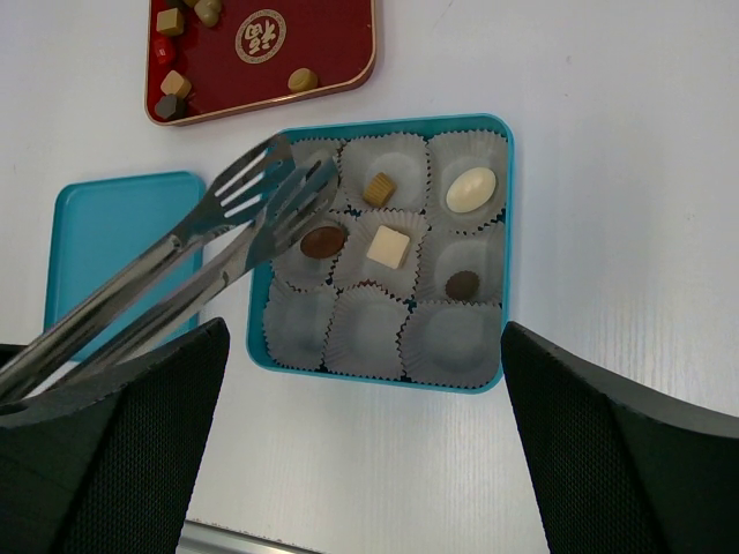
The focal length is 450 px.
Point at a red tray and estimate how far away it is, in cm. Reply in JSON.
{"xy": [325, 37], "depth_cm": 40.5}
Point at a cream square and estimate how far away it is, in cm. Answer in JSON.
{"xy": [388, 248], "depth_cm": 34.6}
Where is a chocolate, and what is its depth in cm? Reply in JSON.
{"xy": [463, 283], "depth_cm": 32.6}
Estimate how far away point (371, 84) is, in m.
0.388
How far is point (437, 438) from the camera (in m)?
0.335
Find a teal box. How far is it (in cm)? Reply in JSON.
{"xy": [427, 127], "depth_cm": 32.6}
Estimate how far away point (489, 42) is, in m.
0.360
